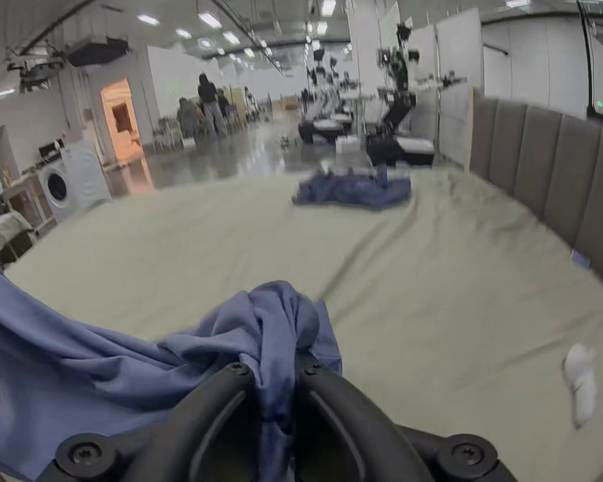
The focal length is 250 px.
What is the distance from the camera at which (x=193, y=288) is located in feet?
1.460

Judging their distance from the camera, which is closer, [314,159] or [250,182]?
[250,182]

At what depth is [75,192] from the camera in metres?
1.981

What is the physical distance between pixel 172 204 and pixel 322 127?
342.5 centimetres

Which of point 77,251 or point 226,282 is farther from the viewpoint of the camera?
point 77,251

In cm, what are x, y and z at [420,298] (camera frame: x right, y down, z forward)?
(20.3, 9.4, 39.6)

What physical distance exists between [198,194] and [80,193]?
7.722 ft

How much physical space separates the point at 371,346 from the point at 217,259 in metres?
0.357

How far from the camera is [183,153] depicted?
497.0 cm

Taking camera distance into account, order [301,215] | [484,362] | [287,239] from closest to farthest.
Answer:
[484,362] → [287,239] → [301,215]

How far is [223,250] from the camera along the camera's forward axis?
1.810 feet

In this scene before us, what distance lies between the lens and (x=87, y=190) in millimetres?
2161

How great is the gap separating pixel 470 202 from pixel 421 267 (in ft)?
1.419

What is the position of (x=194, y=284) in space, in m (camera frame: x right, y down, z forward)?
(-0.206, 0.083, 0.455)

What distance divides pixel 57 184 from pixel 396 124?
12.317 feet

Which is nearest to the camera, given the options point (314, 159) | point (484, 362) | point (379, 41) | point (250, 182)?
point (484, 362)

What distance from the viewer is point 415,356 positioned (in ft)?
1.000

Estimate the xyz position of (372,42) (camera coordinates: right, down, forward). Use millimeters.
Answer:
(1728, -4538, 4557)

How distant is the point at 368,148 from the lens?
2.484 m

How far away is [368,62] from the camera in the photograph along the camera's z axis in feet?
15.854

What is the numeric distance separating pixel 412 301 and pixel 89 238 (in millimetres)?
972

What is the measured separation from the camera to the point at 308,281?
450mm
